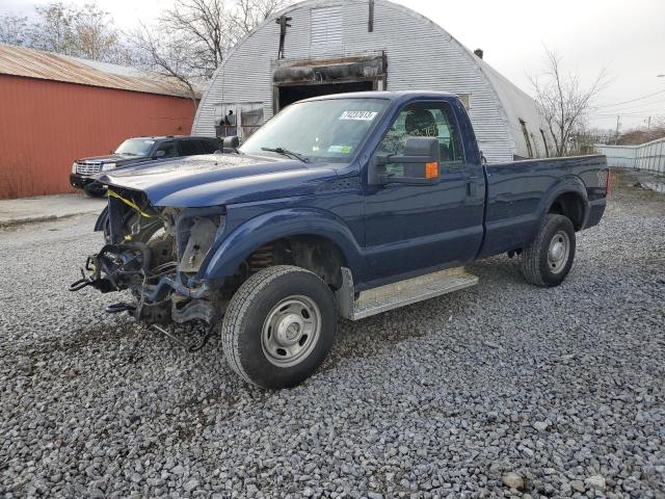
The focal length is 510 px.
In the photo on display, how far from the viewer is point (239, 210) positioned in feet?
10.6

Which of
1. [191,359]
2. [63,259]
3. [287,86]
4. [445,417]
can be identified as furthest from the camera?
[287,86]

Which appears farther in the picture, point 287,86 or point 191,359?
point 287,86

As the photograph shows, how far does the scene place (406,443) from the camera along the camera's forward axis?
2932mm

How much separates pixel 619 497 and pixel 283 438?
69.7 inches

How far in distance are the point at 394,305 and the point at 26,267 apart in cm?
568

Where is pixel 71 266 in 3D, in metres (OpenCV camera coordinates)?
(-3.67, 0.24, 7.12)

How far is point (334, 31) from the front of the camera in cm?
1395

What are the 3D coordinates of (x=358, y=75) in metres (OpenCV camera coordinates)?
(0.71, -4.68, 13.64)

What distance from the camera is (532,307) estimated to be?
17.1ft

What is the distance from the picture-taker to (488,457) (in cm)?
278

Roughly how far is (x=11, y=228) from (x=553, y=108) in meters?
20.8

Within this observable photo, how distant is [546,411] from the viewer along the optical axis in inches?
127

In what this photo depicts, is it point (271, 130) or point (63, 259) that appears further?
point (63, 259)

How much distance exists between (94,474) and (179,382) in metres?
1.03

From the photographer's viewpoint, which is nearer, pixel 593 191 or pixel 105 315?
pixel 105 315

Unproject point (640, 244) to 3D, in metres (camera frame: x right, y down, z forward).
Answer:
(4.93, -0.07, 8.12)

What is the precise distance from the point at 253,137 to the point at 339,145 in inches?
46.9

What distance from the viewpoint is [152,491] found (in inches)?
101

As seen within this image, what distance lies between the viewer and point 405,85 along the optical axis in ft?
43.5

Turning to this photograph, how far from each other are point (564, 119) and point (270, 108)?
13.9 m

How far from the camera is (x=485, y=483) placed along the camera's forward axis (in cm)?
257

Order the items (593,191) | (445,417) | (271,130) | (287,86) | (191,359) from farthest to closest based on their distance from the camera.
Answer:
(287,86), (593,191), (271,130), (191,359), (445,417)
